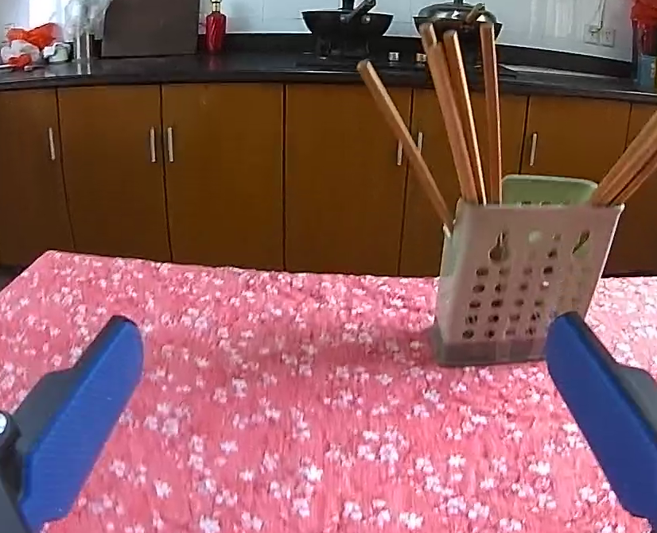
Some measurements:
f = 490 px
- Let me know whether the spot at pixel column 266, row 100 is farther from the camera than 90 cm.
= yes
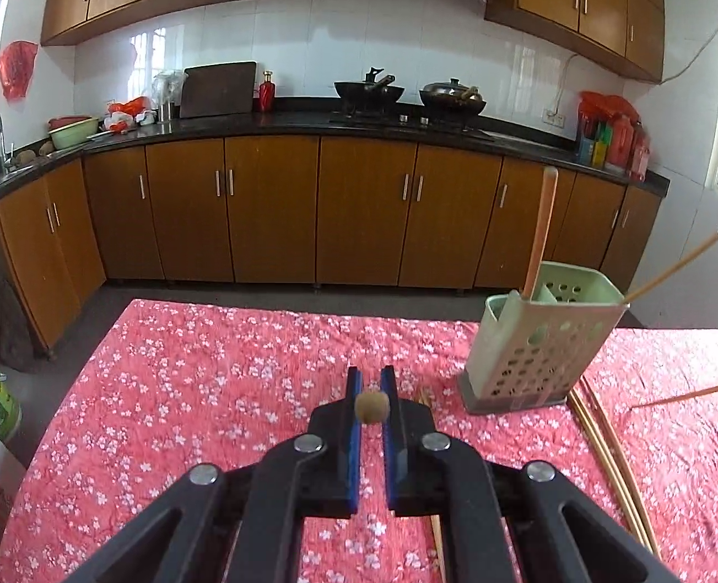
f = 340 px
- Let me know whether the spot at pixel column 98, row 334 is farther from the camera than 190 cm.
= no
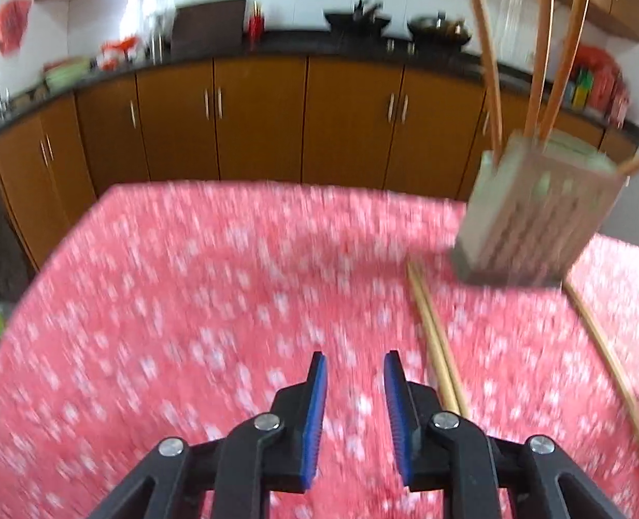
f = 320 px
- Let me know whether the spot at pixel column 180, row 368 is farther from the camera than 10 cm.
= yes
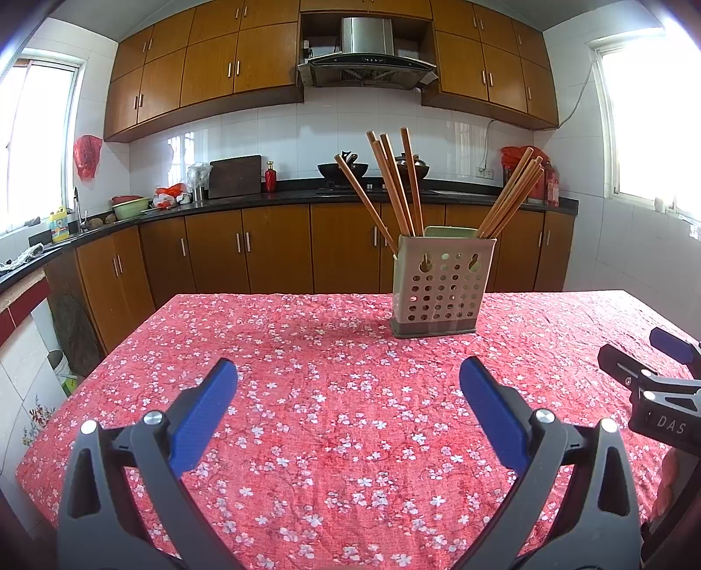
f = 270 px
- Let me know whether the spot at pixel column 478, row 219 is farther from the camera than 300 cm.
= no
